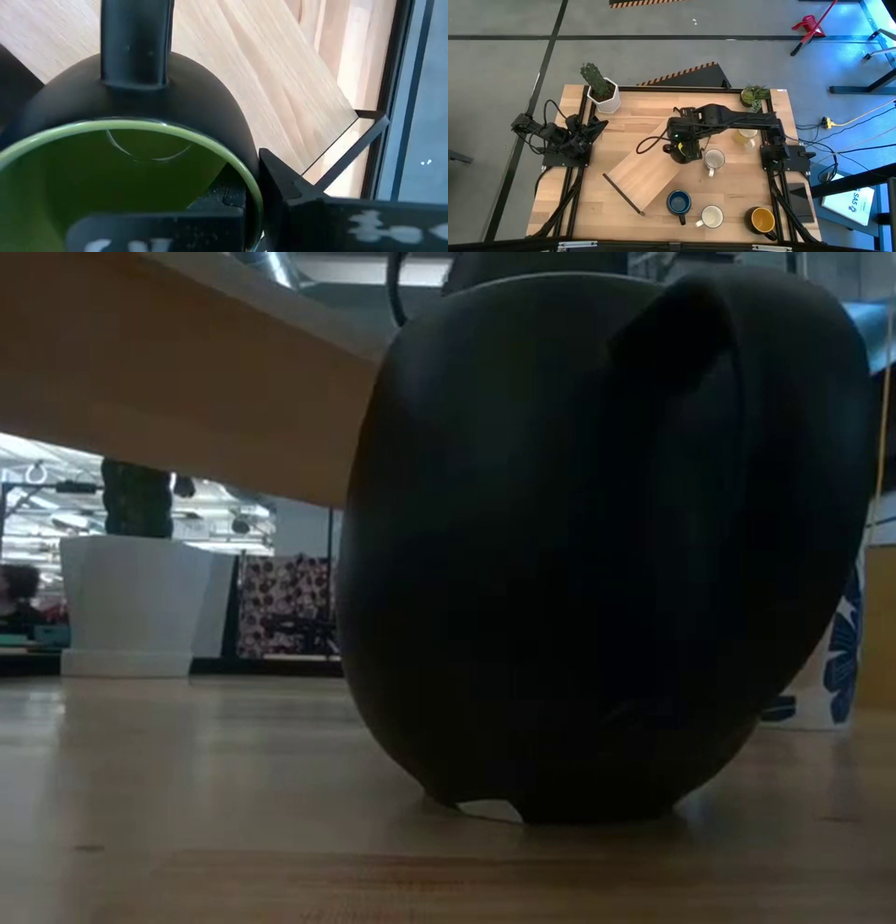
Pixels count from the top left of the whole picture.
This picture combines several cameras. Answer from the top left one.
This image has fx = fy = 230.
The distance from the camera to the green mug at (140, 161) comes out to 13.9 cm.
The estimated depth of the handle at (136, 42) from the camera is 6.9 cm.
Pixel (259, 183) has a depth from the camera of 8.2 cm.
